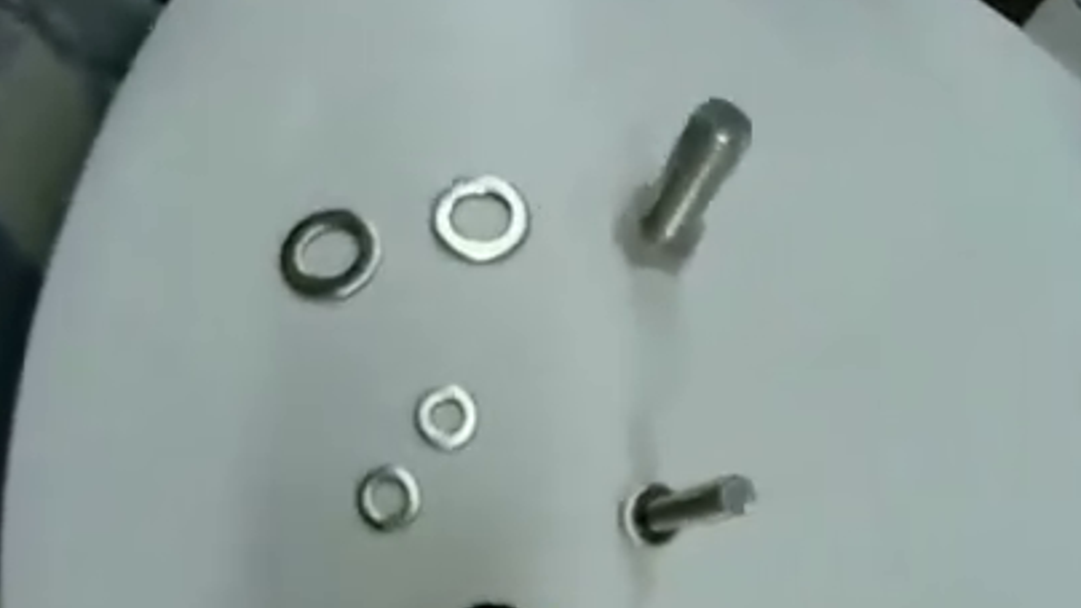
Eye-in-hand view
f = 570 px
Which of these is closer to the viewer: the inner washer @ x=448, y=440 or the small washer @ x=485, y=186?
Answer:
The inner washer
